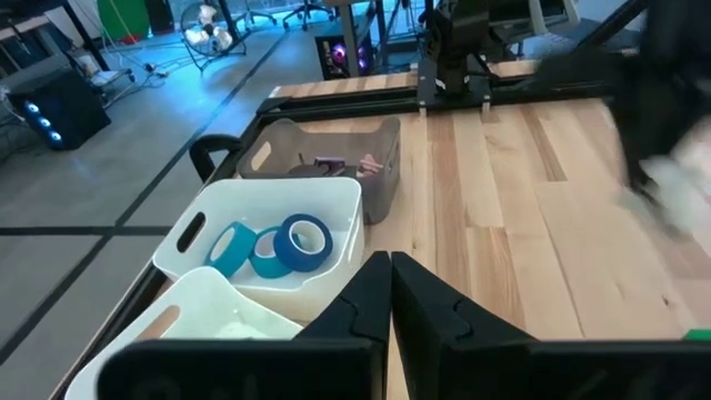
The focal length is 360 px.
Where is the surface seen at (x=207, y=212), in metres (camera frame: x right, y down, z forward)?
(-0.180, 0.011, 0.428)

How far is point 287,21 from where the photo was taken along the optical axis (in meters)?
4.384

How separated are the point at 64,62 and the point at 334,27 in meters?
2.284

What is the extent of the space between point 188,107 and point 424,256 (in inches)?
129.12

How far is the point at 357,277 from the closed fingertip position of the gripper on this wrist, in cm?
2.6

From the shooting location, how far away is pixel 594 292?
334 millimetres

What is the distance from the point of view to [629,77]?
0.822 feet

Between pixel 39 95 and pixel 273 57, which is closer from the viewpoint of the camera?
pixel 39 95

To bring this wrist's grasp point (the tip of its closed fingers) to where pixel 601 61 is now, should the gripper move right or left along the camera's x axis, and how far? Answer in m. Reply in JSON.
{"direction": "right", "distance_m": 0.153}

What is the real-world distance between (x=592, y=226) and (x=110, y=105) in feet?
13.837

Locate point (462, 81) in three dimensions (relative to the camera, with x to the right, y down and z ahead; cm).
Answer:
(17.8, -20.7, 60.9)

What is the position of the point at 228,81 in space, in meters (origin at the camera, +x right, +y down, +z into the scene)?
(-1.234, -1.162, 3.412)

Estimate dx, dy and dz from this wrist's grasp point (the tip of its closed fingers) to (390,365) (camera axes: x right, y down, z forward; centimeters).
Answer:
(1.8, 12.2, 20.5)

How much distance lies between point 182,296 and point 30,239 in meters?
2.433

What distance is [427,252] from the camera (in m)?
0.404

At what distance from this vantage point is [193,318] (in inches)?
13.23

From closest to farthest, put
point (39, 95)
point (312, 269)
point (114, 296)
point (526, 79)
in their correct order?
point (312, 269), point (526, 79), point (114, 296), point (39, 95)

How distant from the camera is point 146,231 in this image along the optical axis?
1916 mm

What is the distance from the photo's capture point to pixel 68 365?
1.359 metres

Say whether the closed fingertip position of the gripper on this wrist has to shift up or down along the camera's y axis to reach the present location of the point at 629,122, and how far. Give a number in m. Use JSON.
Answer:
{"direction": "up", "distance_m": 0.079}

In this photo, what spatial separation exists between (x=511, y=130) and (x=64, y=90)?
347.2cm

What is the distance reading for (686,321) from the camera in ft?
0.985

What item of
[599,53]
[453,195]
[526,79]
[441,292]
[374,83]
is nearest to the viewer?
[441,292]

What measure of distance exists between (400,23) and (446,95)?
2.784m

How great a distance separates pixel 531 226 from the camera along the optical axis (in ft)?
1.335

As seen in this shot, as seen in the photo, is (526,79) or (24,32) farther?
(24,32)

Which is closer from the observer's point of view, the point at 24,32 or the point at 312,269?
the point at 312,269
